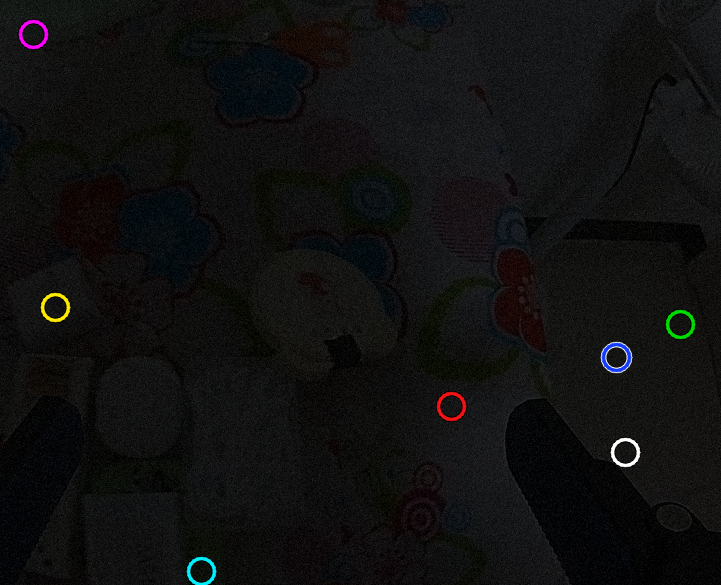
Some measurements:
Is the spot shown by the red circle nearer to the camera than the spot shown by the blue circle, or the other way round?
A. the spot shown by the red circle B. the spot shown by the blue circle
A

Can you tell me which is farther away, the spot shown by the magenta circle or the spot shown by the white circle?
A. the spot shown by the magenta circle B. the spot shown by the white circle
B

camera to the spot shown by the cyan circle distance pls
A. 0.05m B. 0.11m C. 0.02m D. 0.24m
D

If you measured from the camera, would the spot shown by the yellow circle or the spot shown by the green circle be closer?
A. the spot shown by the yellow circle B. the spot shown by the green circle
A

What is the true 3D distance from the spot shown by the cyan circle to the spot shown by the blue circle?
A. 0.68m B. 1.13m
B

